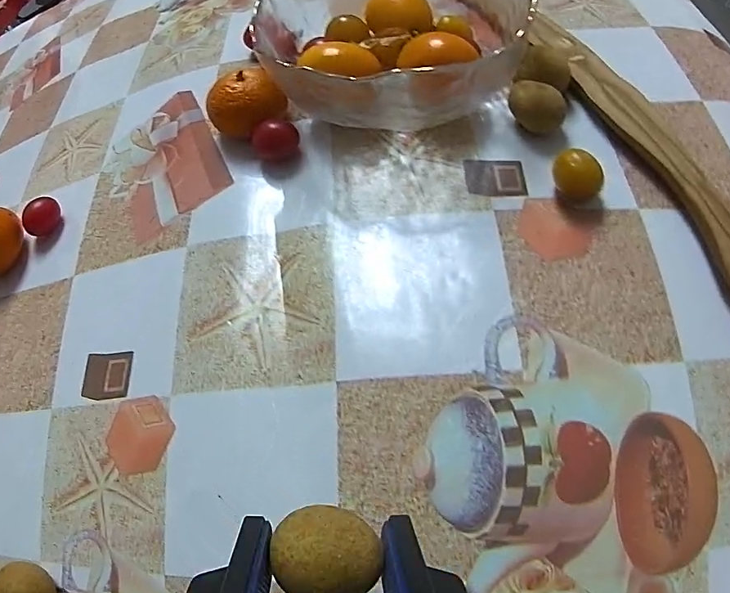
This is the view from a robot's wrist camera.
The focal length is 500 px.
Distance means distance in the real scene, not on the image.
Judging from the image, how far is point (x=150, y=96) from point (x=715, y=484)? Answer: 32.9 centimetres
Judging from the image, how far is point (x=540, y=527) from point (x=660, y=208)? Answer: 13.7 centimetres
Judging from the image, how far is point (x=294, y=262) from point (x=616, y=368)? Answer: 12.3 centimetres
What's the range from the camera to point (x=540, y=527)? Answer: 13.5 centimetres
